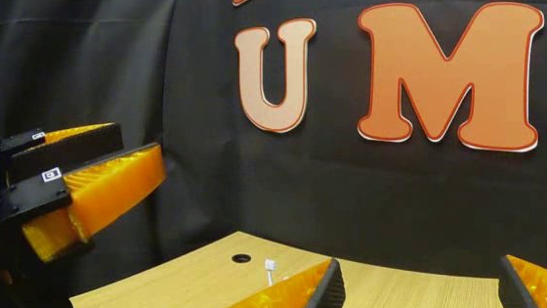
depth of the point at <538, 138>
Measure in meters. About 0.424 meters
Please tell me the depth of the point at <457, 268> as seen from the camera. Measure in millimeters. About 600 millimeters
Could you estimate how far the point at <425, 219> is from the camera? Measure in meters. About 0.624 meters
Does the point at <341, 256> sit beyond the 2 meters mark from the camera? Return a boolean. False
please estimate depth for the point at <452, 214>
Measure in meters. About 0.578 meters
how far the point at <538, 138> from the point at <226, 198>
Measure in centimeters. About 93.1 centimeters
